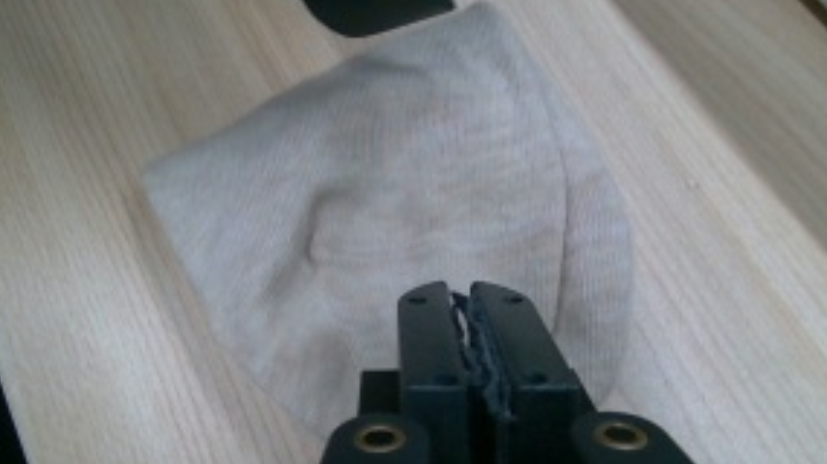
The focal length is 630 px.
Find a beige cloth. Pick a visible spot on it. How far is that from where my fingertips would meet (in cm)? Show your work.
Where the fingertips would meet: at (455, 326), depth ≈ 11.2 cm
Beige cloth: at (413, 175), depth ≈ 14.6 cm
Ahead = object depth - fingertip depth = 14.6 - 11.2 = 3.4 cm
Right of the fingertips ≈ -0.7 cm
Down from the fingertips ≈ -3.3 cm
Straight-line distance = √(ahead² + right² + down²) = √(3.4² + (-0.7)² + (-3.3)²) = 4.8 cm
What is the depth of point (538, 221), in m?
0.139
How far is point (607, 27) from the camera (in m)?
0.167
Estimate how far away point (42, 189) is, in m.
0.151
